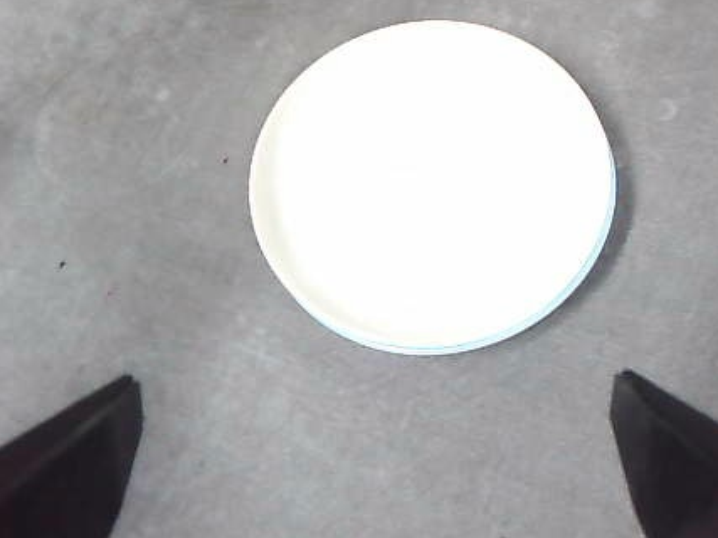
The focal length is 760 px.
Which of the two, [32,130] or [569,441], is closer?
[569,441]

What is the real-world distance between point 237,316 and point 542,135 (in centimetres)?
20.8

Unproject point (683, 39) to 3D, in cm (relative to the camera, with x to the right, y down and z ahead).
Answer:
(19.9, -14.1, 45.4)

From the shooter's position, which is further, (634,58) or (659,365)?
(634,58)

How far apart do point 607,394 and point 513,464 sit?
5.9 cm

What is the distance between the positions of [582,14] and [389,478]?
0.31 m

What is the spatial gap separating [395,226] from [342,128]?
0.250ft

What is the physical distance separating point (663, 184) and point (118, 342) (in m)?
0.33

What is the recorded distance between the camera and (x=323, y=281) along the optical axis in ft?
1.41

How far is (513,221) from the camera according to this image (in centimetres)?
42.7

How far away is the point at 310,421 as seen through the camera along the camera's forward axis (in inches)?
16.20

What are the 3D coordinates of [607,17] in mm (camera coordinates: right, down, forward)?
(159, -161, 473)

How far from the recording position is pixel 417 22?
1.569 ft

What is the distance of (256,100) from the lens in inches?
19.85

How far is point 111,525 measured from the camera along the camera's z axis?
4.57 inches

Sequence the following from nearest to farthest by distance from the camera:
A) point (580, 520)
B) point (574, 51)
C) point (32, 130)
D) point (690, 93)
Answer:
1. point (580, 520)
2. point (690, 93)
3. point (574, 51)
4. point (32, 130)

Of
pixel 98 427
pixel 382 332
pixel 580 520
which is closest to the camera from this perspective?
pixel 98 427

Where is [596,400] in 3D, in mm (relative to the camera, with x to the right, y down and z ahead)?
(118, 66, 382)

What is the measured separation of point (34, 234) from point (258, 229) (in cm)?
16.0

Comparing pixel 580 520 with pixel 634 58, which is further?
pixel 634 58

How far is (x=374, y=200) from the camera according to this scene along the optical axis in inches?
17.70

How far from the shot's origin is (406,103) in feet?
1.54

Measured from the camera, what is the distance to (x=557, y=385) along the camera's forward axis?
0.39 m
